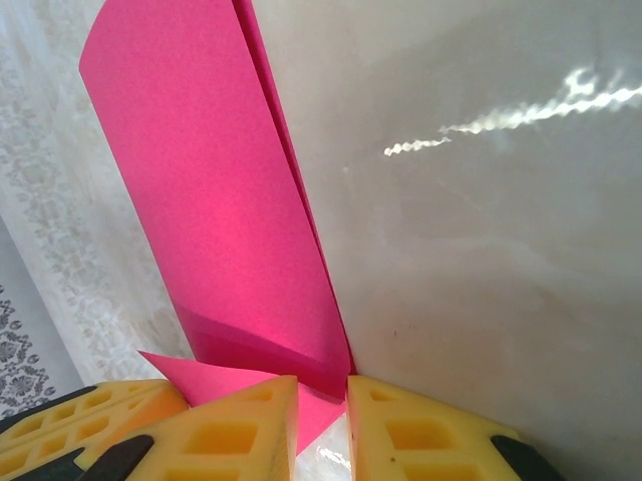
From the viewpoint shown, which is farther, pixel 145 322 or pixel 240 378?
pixel 145 322

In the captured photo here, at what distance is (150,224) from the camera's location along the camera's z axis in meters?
0.14

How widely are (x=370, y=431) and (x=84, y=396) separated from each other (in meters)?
0.14

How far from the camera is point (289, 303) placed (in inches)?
3.79

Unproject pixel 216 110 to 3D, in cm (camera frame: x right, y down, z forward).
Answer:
(-2.4, -3.0, 8.8)

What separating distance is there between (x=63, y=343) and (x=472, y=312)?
0.64 meters

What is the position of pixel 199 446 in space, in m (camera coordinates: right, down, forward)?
(-0.021, 0.035, 0.068)

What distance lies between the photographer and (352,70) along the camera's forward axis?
61 mm

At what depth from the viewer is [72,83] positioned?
0.484ft

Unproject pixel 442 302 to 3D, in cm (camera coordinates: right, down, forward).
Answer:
(2.0, 0.9, 6.5)

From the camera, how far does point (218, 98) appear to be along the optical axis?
0.283 ft

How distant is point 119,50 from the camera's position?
0.357 feet

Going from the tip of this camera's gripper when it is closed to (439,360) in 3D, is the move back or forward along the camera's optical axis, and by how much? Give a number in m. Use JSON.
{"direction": "back", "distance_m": 0.023}

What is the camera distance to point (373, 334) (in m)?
0.08

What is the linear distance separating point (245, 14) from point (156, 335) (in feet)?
0.54

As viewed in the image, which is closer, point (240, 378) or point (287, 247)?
point (287, 247)

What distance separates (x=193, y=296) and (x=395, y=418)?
0.292ft

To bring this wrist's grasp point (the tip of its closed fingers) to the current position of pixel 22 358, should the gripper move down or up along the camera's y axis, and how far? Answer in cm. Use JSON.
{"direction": "down", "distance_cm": 13.4}

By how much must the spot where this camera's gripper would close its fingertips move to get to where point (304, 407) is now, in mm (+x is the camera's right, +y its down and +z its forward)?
(-5, 9, 13)

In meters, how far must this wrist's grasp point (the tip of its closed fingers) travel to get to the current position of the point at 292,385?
0.01

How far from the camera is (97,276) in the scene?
239mm

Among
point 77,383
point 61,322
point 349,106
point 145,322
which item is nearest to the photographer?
point 349,106

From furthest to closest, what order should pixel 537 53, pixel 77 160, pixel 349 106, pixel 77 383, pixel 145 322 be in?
1. pixel 77 383
2. pixel 145 322
3. pixel 77 160
4. pixel 349 106
5. pixel 537 53

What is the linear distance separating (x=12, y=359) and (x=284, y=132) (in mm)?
696

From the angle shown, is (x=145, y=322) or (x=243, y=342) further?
(x=145, y=322)

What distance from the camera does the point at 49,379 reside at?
60.0 cm

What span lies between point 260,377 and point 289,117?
78mm
